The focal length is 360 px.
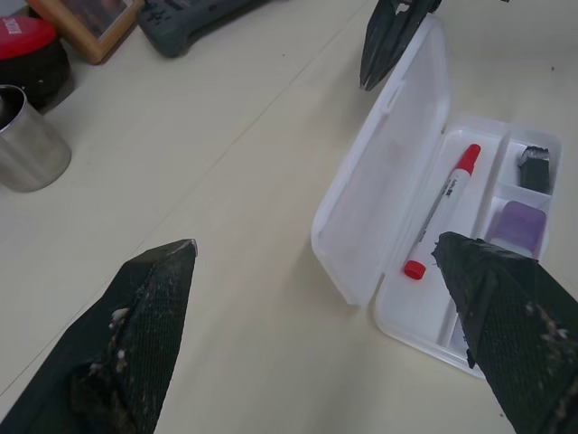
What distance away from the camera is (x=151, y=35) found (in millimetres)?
420

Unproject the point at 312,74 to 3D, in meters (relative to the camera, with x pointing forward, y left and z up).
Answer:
(0.377, -0.026, 0.154)

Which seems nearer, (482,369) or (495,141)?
(482,369)

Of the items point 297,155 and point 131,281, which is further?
point 297,155

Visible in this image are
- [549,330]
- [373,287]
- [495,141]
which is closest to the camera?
[549,330]

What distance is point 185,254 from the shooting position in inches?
3.73

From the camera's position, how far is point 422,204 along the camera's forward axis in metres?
0.27

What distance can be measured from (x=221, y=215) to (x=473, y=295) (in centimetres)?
23.9

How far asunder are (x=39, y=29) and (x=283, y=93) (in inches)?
11.25

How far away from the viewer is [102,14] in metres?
0.46

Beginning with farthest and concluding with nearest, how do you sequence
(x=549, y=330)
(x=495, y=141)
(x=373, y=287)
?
1. (x=495, y=141)
2. (x=373, y=287)
3. (x=549, y=330)

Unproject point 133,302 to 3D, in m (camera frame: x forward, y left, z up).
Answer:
(0.065, 0.028, -0.015)

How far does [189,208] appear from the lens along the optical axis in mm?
307

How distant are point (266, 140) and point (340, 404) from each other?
22.8cm

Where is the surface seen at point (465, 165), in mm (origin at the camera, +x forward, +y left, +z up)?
(278, -139, 43)

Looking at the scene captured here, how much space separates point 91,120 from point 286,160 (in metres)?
0.24

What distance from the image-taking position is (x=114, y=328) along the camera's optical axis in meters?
0.06

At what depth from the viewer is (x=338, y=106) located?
1.129ft

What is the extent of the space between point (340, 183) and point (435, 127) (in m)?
0.17

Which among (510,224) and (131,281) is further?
(510,224)

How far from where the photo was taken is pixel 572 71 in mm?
323

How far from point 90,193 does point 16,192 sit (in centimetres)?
8.5

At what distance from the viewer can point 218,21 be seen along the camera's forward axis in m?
0.45
